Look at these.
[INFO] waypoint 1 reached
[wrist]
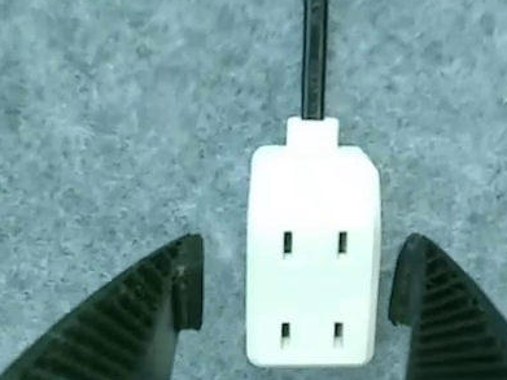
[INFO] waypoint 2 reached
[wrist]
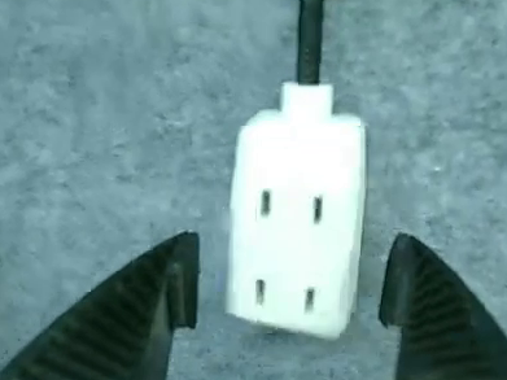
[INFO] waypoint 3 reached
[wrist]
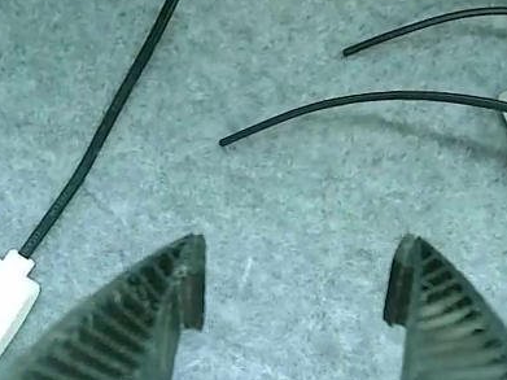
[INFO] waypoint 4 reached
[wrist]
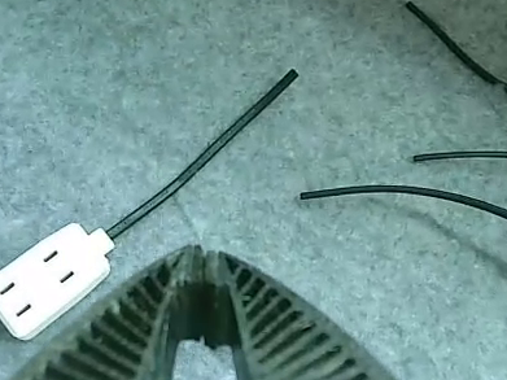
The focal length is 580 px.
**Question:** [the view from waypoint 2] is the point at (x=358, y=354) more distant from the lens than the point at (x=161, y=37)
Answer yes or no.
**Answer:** Yes

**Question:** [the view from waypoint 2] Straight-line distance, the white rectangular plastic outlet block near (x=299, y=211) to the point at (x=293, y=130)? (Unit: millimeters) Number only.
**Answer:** 19

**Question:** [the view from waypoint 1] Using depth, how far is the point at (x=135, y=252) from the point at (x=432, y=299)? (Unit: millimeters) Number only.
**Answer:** 76

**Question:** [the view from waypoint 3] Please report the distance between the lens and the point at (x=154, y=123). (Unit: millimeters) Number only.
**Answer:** 264

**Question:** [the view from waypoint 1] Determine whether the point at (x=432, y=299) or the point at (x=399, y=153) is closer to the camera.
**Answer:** point at (x=432, y=299)

